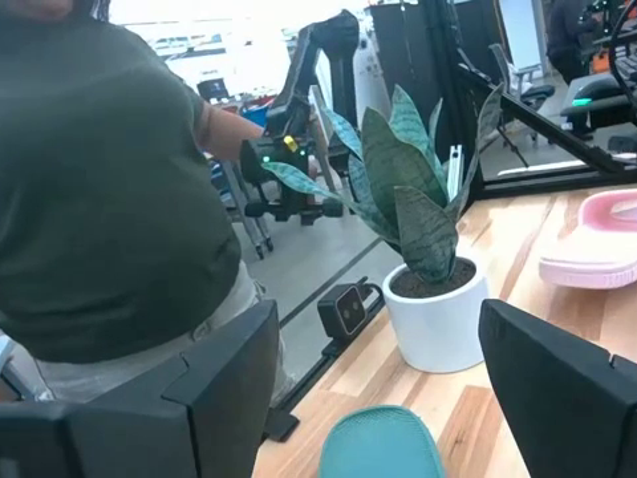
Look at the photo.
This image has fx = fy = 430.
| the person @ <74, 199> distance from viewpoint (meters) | 0.452 |
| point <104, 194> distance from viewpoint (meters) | 0.466 |
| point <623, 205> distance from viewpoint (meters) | 0.480 |
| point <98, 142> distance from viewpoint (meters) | 0.461 |
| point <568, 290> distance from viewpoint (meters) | 0.432 |
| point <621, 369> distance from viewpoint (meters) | 0.066 |
